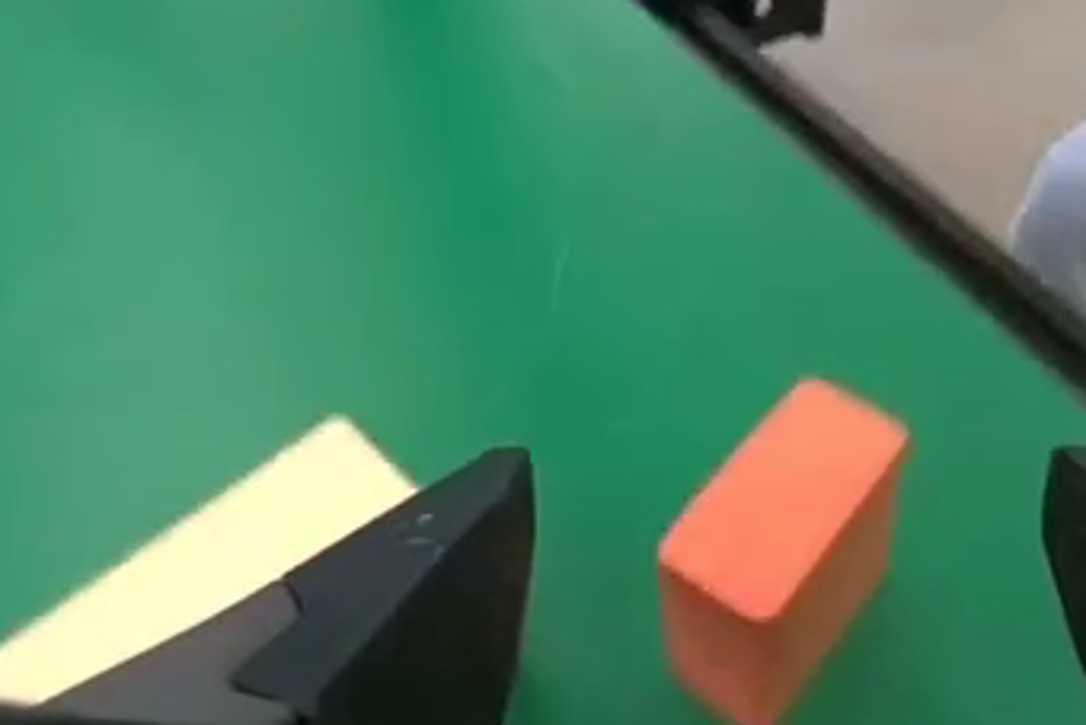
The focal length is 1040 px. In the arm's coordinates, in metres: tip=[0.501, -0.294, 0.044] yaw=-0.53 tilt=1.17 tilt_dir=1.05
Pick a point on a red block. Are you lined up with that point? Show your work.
Red block: pixel (780, 544)
Spot straight below the gripper: (787, 528)
Error right in the picture ≈ -0.001 m
Error up in the picture ≈ -0.002 m
Picture right, in the arm's axes = (cos(yaw), sin(yaw)) = (cos(-0.53), sin(-0.53)) = (0.863, -0.506)
Picture up, in the arm's axes = (-sin(yaw), cos(yaw)) = (0.506, 0.863)
Move = error right × picture right + error up × picture up = -0.001 × (0.863, -0.506) + (-0.002) × (0.506, 0.863) = (-0.002, -0.001) m
Target = tip + move = (0.501, -0.294) + (-0.002, -0.001) = (0.499, -0.295) m
Length of the move = √((-0.002)² + (-0.001)²) = 0.002 m
Lined up (within 0.02 m)? 0.002 < 0.02, so yes
